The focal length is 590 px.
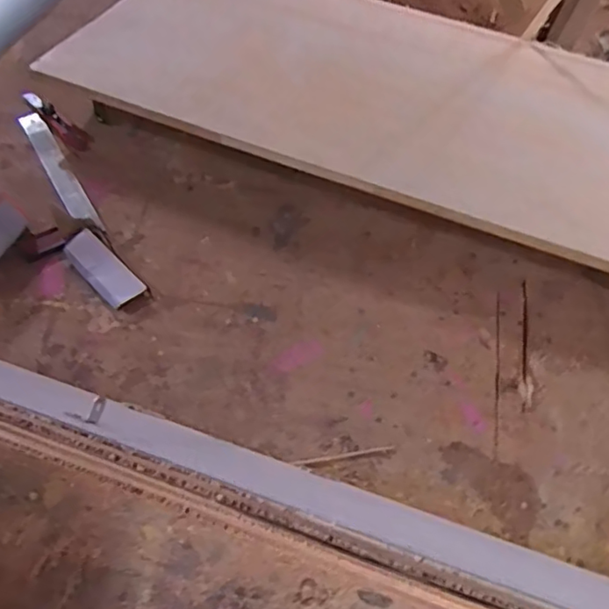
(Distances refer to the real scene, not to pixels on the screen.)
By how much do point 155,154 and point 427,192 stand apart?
0.46 metres

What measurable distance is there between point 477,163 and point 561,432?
436 millimetres

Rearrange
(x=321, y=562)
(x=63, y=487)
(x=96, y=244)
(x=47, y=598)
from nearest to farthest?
(x=321, y=562) → (x=47, y=598) → (x=63, y=487) → (x=96, y=244)

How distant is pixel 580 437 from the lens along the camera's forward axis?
0.79 m

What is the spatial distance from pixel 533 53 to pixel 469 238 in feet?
1.63

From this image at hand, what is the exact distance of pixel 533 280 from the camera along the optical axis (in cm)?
93.2

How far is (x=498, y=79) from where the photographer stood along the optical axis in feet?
3.68

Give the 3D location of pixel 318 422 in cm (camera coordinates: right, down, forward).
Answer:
(1.8, 15.6, 77.3)

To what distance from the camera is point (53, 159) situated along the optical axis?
3.362ft

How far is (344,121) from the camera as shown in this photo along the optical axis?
95.5cm

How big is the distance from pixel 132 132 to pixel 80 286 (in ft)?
1.12

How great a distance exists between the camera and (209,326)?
0.85m

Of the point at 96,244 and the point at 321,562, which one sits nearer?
the point at 321,562

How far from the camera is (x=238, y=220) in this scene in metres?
0.98

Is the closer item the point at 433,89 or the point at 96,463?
the point at 96,463

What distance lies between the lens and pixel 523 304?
35.57 inches

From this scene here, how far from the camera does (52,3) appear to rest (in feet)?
4.47

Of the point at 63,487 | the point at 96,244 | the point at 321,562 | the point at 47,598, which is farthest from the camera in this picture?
the point at 96,244

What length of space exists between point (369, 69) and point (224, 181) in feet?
1.04

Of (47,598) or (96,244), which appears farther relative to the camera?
(96,244)

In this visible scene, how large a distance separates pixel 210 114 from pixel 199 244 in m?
0.22

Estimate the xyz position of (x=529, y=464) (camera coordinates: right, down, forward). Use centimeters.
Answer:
(29.1, 20.8, 76.3)

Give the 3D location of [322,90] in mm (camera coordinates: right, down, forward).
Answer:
(28, -340, 964)
